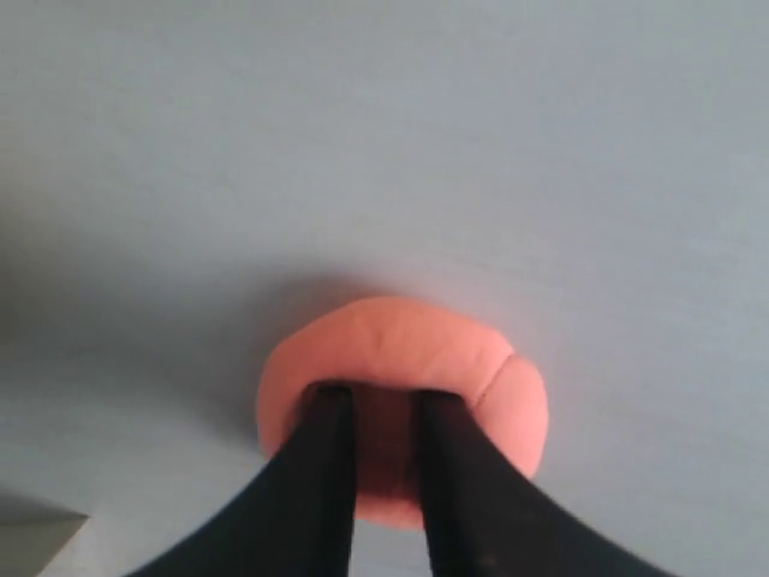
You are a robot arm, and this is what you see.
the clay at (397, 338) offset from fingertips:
0 centimetres to the right, 2 centimetres up and 0 centimetres back
